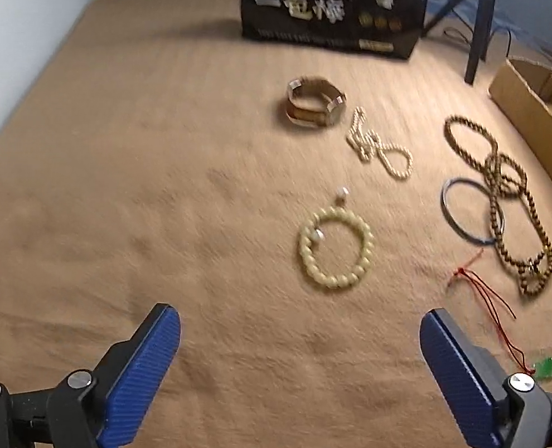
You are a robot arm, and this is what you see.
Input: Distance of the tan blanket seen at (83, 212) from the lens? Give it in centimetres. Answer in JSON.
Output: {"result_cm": 24.9}
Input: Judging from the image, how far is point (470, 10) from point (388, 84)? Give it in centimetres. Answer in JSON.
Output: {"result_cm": 59.5}
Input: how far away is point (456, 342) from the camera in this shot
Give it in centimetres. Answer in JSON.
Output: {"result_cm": 8.4}
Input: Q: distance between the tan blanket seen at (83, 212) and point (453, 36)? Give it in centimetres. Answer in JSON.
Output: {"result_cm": 61.9}
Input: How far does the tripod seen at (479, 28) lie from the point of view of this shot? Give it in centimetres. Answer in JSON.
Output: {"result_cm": 36.6}
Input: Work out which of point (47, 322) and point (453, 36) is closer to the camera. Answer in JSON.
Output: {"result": "point (47, 322)"}
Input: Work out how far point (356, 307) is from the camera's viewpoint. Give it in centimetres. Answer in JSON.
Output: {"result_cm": 22.6}
